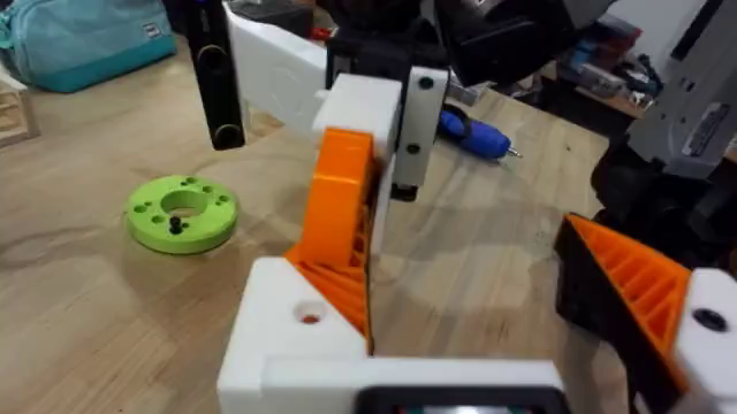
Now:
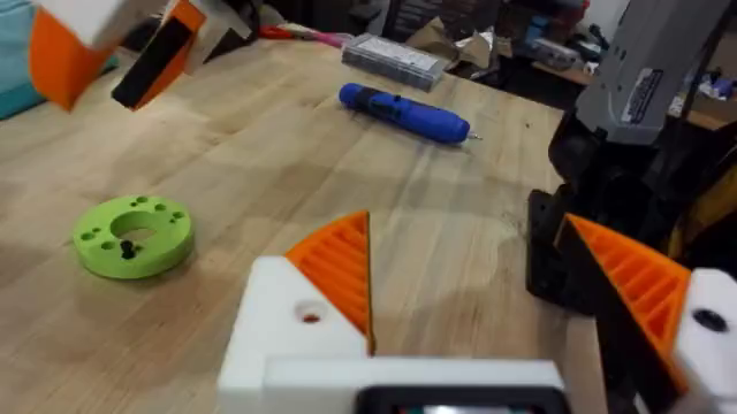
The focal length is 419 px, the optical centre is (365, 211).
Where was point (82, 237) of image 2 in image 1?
[134, 209]
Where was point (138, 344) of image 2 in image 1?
[178, 315]
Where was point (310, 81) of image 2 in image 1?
hidden
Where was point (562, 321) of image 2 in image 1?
[591, 344]
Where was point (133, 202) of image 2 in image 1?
[182, 182]
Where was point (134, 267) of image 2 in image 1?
[179, 242]
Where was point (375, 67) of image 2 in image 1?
hidden
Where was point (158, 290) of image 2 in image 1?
[199, 267]
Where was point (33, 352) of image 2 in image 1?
[83, 310]
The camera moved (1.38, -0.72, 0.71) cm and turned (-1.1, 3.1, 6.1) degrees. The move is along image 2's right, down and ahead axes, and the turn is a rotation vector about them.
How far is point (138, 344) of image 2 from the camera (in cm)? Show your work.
In image 1: (178, 315)
Lens distortion: small
Without the rotation = (178, 315) rotated by (1.1, -3.1, -6.1) degrees = (163, 330)
Disparity in x = 163 - 138 = 25 px
Pixels from centre = 163 - 365 = -202 px
Depth = (focal length * move right - pixels from centre * move ahead) / disparity = (419 * 1.38 - (-202) * 0.71) / 25 = (578.22 - (-143.42)) / 25 = 721.64 / 25 = 28.9 cm
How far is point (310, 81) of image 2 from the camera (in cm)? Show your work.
In image 1: hidden, so can't triangulate
Depth ~ 71.7 cm
